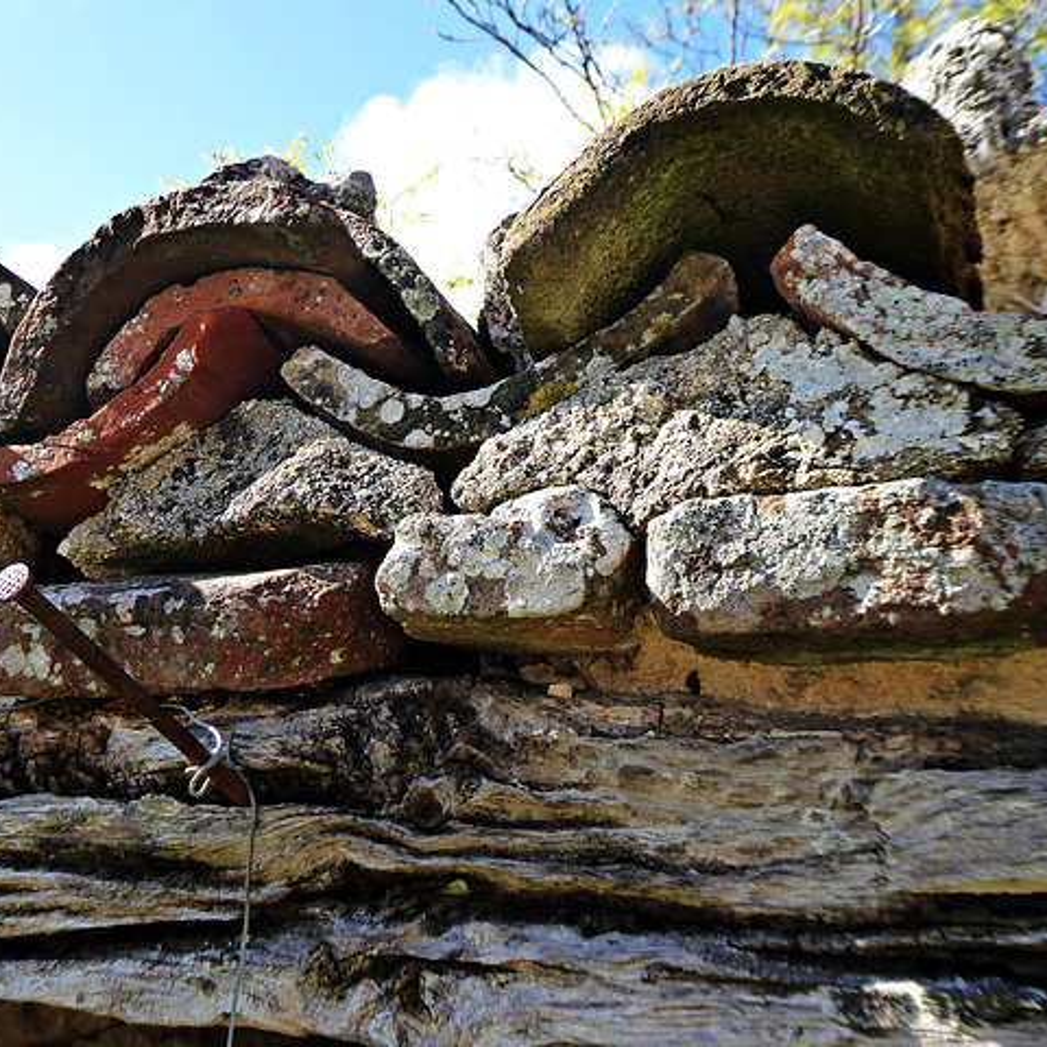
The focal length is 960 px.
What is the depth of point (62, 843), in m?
0.38
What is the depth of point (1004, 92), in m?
0.32
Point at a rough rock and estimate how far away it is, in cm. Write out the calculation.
Position in the image: (744, 426)
Opposite edges: (478, 452), (1011, 408)
Span in the image = √((1011 − 478)² + (452 − 408)²) = 535 px
True span ≈ 18.0 cm
Distance = focal length × true span ÷ span in the image = 960 × 18.0 ÷ 535 = 32.3 cm
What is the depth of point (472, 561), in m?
0.33
